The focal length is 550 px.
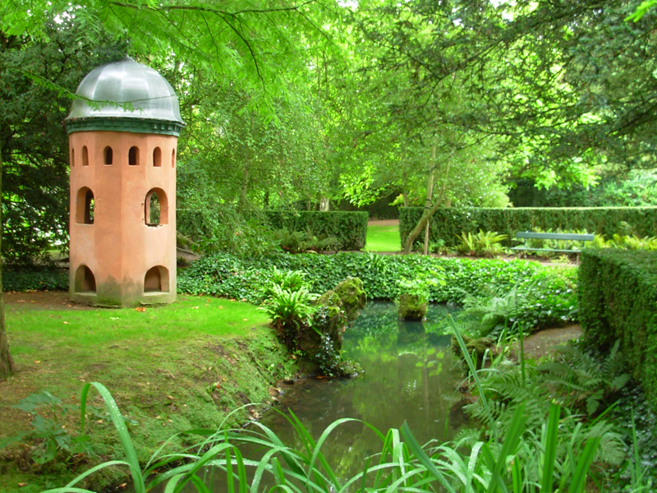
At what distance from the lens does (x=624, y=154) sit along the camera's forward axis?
503cm

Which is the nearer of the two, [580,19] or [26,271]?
[580,19]

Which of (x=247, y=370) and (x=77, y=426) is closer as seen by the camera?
(x=77, y=426)

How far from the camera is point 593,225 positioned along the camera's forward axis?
19.3 meters

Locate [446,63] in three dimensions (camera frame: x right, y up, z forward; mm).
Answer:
(1270, 1969, 5934)

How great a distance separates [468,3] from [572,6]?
1.00 meters

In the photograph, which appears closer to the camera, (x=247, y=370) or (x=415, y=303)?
(x=247, y=370)

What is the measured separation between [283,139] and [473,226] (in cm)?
901

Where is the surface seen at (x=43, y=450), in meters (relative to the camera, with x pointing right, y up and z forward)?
(-2.06, -1.48, 4.00)

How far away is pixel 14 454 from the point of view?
398 cm

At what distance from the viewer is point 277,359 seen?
25.3 ft

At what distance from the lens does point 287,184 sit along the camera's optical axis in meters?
13.8

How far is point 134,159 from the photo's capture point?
10227mm

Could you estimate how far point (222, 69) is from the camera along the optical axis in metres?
5.79

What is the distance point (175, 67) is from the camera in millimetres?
11914

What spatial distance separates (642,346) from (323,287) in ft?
31.5

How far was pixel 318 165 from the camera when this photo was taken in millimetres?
14320

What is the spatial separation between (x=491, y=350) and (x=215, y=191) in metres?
7.47

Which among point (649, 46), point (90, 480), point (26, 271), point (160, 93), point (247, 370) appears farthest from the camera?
point (26, 271)

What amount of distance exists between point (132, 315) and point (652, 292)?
6969 millimetres

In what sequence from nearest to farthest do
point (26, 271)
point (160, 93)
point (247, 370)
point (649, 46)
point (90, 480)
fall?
point (90, 480)
point (649, 46)
point (247, 370)
point (160, 93)
point (26, 271)

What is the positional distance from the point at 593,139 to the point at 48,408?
5325 millimetres

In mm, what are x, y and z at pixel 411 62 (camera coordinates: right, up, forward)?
(929, 2074, 6195)
